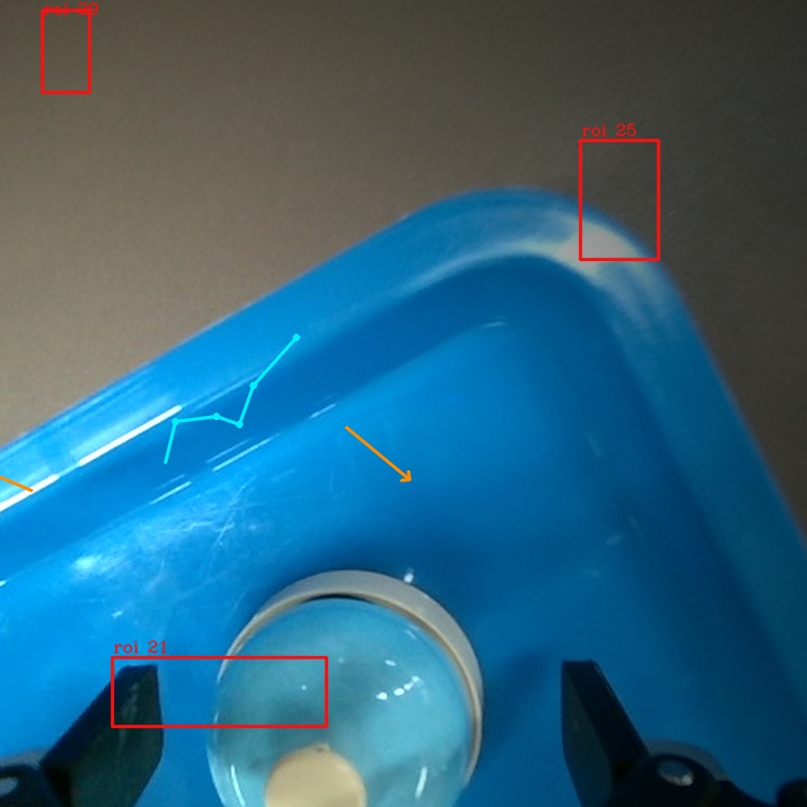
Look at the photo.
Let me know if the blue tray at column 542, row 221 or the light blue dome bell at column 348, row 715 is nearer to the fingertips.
The light blue dome bell.
